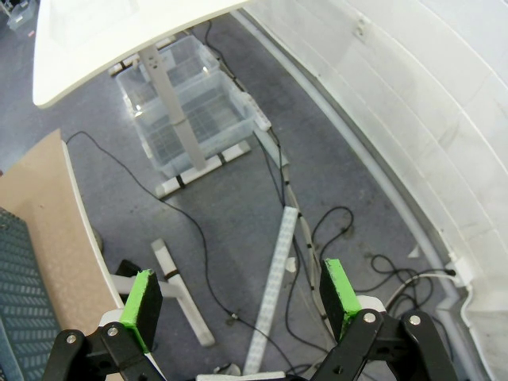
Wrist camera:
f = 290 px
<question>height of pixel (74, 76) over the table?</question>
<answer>0.0 inches.</answer>
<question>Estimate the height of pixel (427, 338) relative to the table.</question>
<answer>10.9 inches.</answer>
